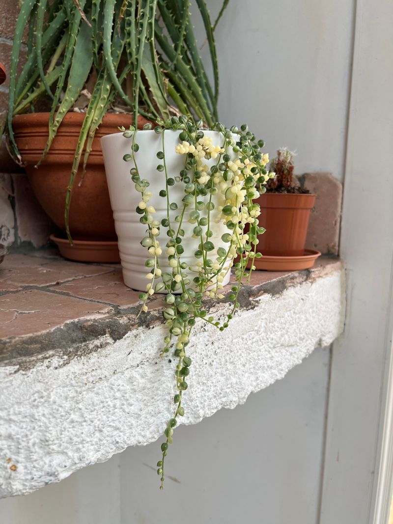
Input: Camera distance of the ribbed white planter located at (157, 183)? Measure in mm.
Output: 439
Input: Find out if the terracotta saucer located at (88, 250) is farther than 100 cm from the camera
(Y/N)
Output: N
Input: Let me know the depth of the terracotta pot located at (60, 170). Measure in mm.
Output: 564
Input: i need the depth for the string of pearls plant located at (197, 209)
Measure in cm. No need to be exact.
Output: 43
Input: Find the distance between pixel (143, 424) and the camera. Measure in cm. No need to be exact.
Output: 44
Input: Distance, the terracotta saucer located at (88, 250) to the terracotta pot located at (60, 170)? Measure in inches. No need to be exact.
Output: 4
